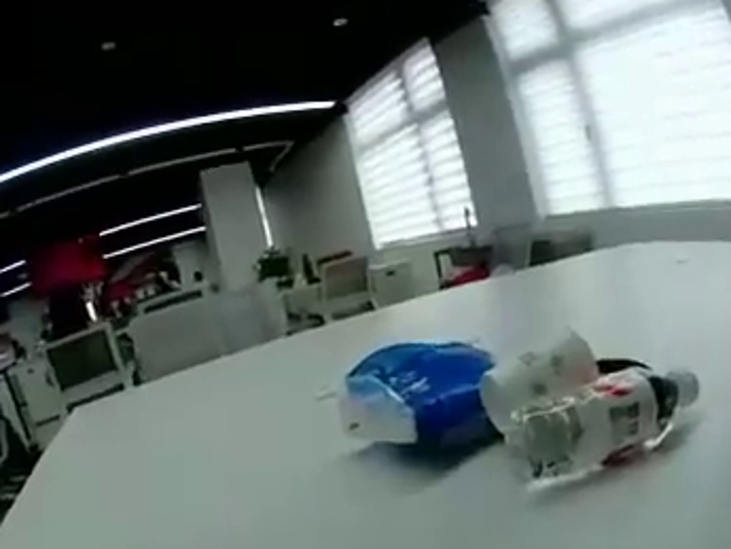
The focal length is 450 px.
farther from camera: the spot at pixel (539, 166) or the red label at pixel (604, 397)?
the spot at pixel (539, 166)

Measure how much further back the spot at pixel (511, 22) is relative to the spot at pixel (100, 388).
1.8 feet

Along the viewing direction, how far away is the blue packet at pixel (420, 391)?
1.2 feet

Is the white table at pixel (329, 530) nearer than 2 feet to the camera or not?
yes

distance from camera to the spot at pixel (537, 372)?
1.1 feet

Given the spot at pixel (630, 202) and the spot at pixel (236, 397), return the one closer to the camera.
the spot at pixel (236, 397)

depth from camera for the spot at pixel (7, 202)
12.7 feet

